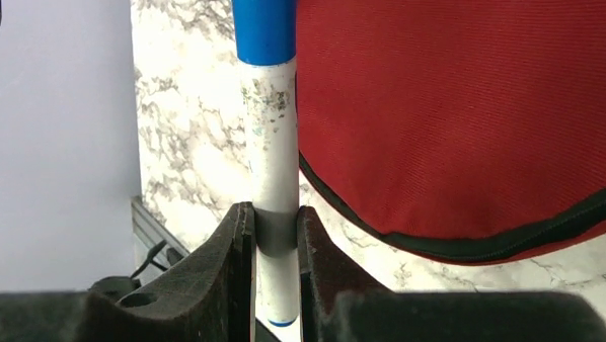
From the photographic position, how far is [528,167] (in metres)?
0.157

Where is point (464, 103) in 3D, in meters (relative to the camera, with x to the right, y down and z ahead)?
(0.067, -0.028, 0.182)

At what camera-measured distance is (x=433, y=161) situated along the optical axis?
0.196 metres

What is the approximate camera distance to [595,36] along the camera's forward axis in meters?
0.134

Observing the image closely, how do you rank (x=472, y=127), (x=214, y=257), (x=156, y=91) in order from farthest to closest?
(x=156, y=91) → (x=472, y=127) → (x=214, y=257)

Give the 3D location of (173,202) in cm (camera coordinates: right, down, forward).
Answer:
(-18.7, 4.6, 63.3)

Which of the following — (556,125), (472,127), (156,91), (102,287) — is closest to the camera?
(556,125)

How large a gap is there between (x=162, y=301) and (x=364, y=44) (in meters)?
0.183

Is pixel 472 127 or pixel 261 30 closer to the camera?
pixel 261 30

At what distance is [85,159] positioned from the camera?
738 millimetres

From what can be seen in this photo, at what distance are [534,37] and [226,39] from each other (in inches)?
13.20

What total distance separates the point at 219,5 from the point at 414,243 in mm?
340

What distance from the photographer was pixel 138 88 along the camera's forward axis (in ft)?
2.264

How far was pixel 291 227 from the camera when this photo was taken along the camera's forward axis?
140mm

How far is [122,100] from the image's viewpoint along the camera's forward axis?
0.747 metres

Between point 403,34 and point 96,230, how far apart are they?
73.3 centimetres

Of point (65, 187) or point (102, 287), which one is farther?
point (65, 187)

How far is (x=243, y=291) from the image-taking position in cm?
9.7

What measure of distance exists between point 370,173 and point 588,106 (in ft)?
0.350

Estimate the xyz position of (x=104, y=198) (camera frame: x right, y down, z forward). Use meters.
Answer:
(-0.354, 0.050, 0.776)

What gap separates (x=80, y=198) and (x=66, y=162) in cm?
7.0

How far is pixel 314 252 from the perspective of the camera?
3.83 inches

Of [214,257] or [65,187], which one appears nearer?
[214,257]
